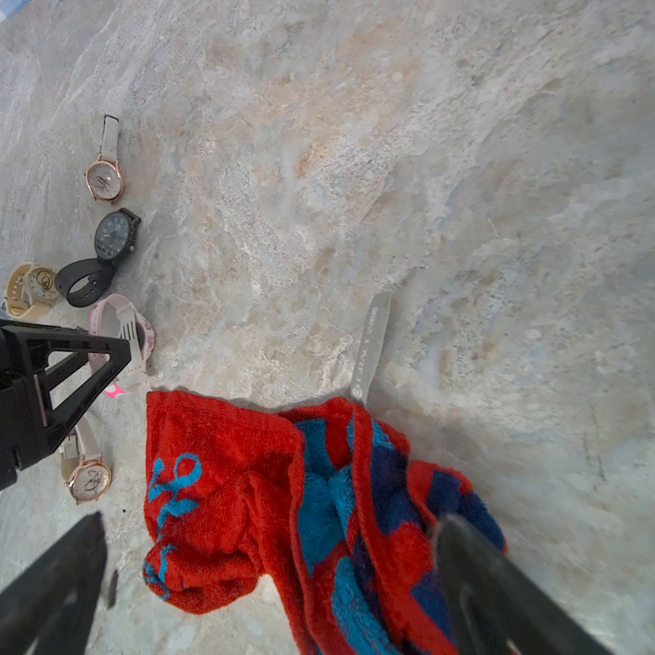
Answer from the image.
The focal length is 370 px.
I'm aiming for the grey lettered strip near (371, 346): left or right from here?
a: left
b: right
b
left/right distance from the fingertips to the pink-strapped watch near (118, 322)
a: left by 13.3 cm
b: right by 13.3 cm
a
Along the direction of approach, how far does the pink-strapped watch near (118, 322) lie ahead of the tips?
a: 34.8 cm
b: 20.6 cm
b
